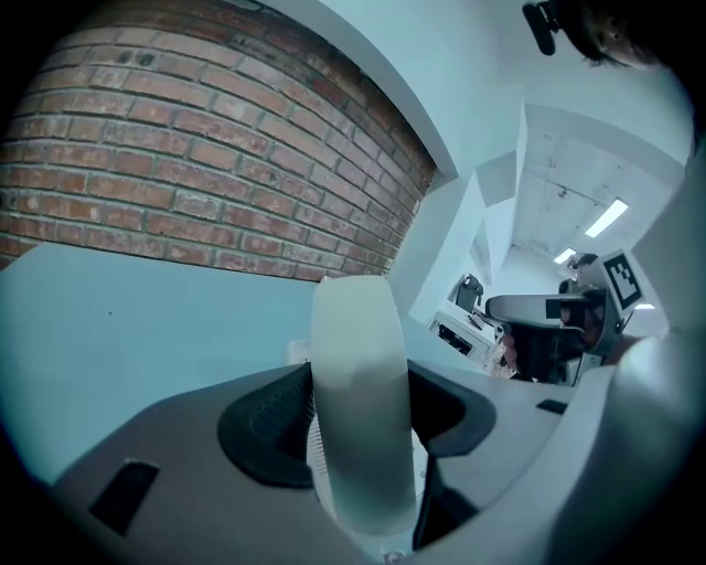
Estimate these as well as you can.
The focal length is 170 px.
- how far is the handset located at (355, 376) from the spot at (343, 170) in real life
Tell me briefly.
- Close to 53.6 cm.
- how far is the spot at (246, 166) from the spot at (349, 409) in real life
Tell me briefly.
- Close to 47.1 cm.
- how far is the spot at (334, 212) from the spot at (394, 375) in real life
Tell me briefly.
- Close to 50.8 cm.
